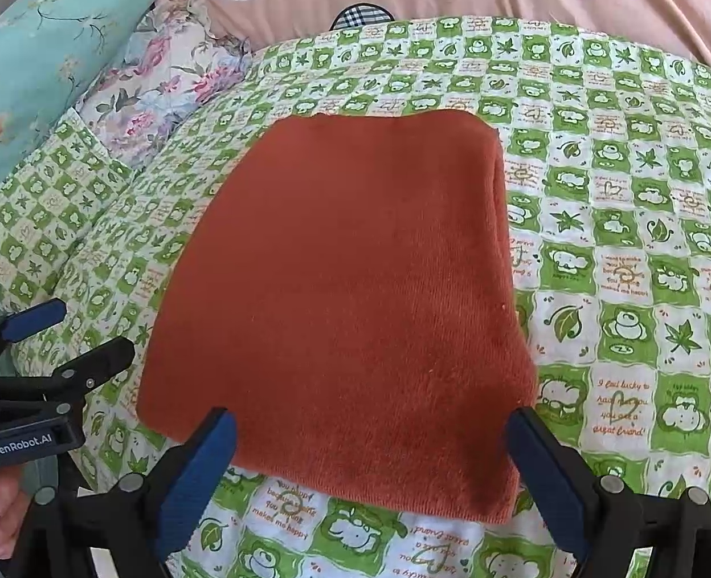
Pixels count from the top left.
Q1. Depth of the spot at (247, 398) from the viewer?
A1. Around 174mm.

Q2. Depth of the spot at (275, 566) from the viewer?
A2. Around 141mm.

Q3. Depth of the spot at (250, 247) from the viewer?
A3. Around 230mm.

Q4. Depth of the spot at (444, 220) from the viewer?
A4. Around 200mm.

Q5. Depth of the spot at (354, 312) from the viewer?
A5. Around 183mm.

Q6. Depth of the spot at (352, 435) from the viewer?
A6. Around 151mm.

